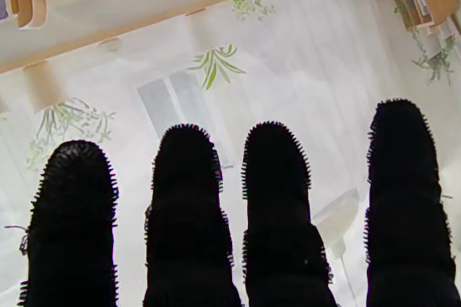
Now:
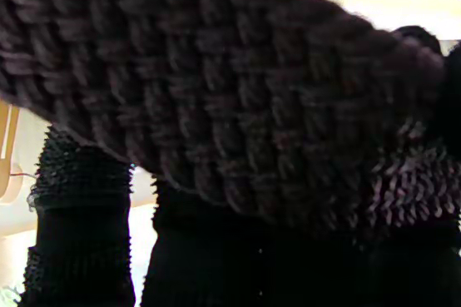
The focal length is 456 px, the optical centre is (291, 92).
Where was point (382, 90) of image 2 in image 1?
moved
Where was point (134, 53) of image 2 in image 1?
moved
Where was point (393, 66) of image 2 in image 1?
moved
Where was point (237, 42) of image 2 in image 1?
moved
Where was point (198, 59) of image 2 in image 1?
moved
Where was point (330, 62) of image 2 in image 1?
moved
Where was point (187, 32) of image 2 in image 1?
moved
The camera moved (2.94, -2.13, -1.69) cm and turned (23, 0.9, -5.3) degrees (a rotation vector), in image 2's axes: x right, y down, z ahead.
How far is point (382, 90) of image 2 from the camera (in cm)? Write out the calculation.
Match in image 1: it moved, so can't triangulate
Depth ≈ 7.9 cm
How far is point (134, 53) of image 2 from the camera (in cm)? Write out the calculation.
Match in image 1: it moved, so can't triangulate
Depth ≈ 7.3 cm
